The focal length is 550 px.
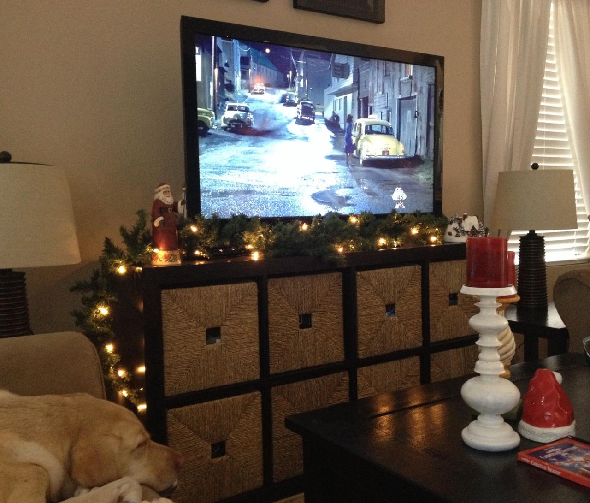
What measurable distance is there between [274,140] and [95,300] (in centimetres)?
94

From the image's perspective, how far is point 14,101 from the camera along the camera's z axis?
203 centimetres

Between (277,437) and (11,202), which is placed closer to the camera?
(11,202)

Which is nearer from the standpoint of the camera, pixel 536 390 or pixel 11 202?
pixel 536 390

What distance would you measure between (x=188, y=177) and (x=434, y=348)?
128 cm

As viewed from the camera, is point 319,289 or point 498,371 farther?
point 319,289

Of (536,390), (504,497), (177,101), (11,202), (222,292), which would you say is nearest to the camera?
(504,497)

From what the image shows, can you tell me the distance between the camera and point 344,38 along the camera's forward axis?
2.76 meters

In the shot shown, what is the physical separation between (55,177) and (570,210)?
230 centimetres

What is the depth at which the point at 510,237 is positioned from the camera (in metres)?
3.41

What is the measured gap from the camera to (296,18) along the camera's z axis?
261 cm

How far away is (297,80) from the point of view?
2301mm

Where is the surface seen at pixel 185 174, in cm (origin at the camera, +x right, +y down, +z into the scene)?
(-41, -29, 205)

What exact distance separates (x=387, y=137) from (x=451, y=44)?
984 millimetres

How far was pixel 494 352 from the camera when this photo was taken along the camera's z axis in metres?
1.09

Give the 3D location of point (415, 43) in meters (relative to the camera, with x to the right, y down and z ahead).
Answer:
(0.66, -1.15, 3.01)

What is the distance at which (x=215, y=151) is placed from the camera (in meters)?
2.11

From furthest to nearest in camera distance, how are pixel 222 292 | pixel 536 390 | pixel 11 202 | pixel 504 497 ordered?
pixel 222 292, pixel 11 202, pixel 536 390, pixel 504 497

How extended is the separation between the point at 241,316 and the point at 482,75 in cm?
221

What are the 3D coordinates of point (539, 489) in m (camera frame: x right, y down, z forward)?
(0.43, 0.42, 0.95)

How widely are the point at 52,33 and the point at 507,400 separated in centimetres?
202

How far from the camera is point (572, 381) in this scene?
60.6 inches

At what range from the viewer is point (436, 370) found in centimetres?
241
